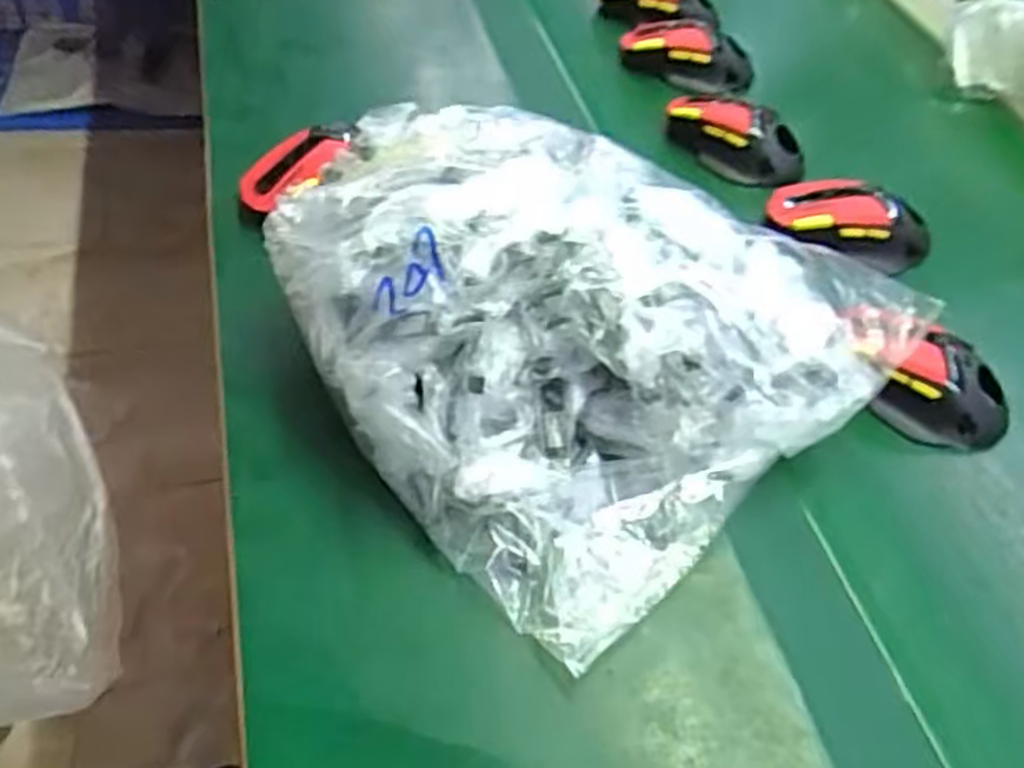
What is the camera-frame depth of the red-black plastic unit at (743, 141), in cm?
66.5
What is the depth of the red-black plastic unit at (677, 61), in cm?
75.6
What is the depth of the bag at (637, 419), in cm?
48.9
